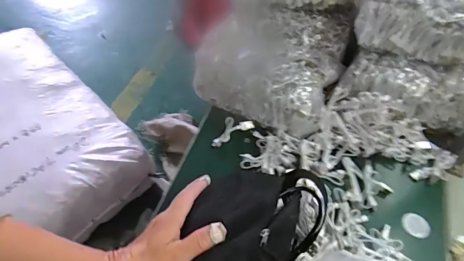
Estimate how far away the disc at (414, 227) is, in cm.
48.2
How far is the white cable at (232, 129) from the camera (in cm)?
55.2
